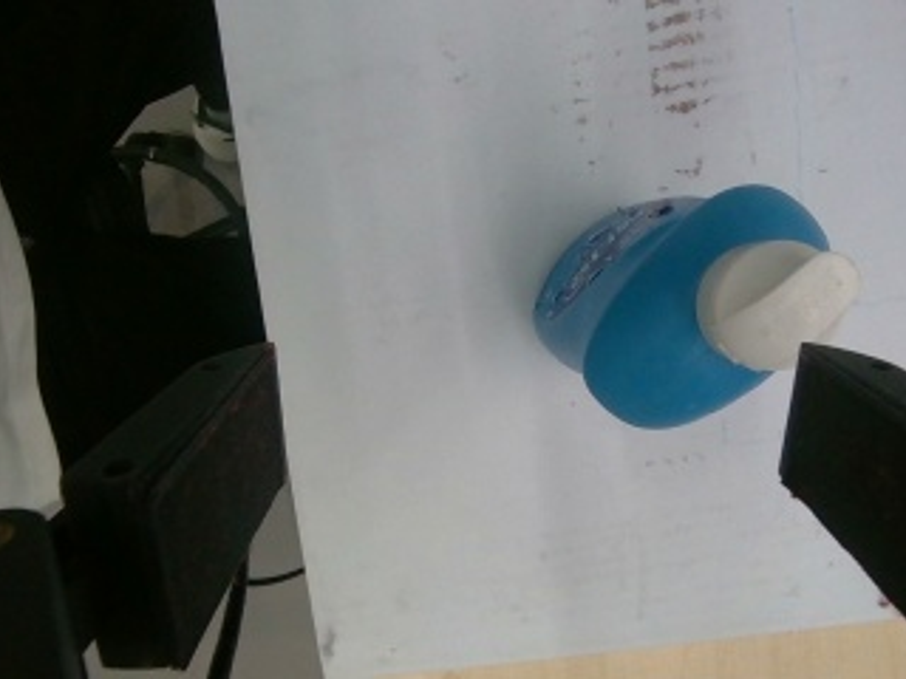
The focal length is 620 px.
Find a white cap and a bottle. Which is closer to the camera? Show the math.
White cap: at (777, 292), depth ≈ 14.3 cm
Bottle: at (695, 287), depth ≈ 16.8 cm
Depths: 14.3 < 16.8
Closer to the camera: white cap
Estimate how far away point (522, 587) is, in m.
0.361
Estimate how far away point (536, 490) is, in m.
0.354
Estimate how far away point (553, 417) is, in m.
0.349
